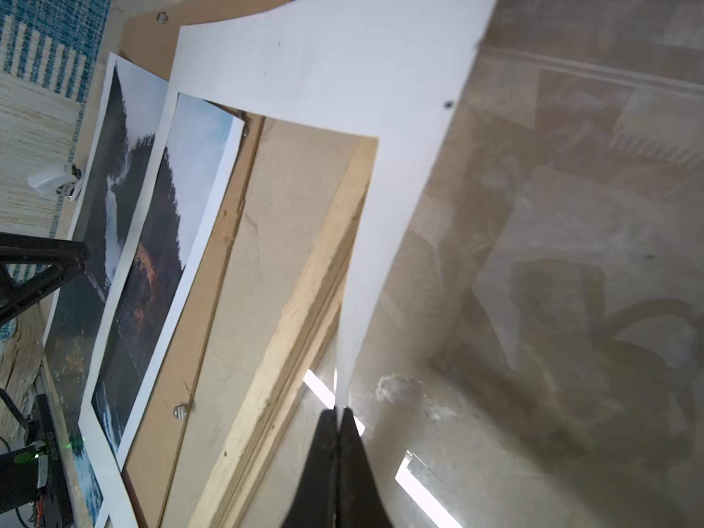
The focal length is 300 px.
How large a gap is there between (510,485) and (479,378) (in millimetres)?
34

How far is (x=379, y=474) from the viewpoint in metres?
0.132

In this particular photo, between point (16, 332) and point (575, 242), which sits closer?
point (575, 242)

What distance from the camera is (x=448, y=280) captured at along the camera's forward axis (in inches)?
4.80

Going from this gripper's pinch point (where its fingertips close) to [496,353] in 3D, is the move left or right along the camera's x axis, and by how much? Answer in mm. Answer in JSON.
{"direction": "right", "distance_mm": 59}

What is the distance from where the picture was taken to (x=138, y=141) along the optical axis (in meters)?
0.285

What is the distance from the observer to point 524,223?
0.359 feet

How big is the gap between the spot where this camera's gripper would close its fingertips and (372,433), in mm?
48

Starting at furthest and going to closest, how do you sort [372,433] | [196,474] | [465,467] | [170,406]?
[170,406] → [196,474] → [372,433] → [465,467]

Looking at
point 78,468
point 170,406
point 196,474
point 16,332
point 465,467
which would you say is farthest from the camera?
point 16,332

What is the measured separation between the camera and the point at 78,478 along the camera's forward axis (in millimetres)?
309

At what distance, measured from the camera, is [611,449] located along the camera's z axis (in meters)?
0.094

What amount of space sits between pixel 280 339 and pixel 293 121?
0.381 ft

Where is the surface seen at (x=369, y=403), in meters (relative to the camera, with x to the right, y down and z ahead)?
(0.008, 0.060, 0.137)

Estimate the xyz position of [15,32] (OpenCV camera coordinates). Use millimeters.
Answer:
(-476, -306, 386)

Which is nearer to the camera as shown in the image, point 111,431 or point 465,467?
point 465,467

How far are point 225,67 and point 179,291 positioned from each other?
0.161 metres

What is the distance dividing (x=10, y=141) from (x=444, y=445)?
27.22 inches

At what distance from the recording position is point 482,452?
112mm

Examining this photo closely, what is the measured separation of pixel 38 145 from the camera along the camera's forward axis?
1.482 ft

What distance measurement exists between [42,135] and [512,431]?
0.703m

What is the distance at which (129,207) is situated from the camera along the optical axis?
287mm

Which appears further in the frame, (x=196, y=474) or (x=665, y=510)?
(x=196, y=474)

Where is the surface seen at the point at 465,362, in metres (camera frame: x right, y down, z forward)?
(0.043, 0.035, 0.117)

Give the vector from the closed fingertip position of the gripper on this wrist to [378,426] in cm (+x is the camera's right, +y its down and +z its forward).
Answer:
(1.8, 1.8, 3.9)

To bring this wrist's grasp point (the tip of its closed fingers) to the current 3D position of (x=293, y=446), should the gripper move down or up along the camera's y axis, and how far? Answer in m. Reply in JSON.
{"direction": "down", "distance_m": 0.043}

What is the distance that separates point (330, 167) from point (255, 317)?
0.096 metres
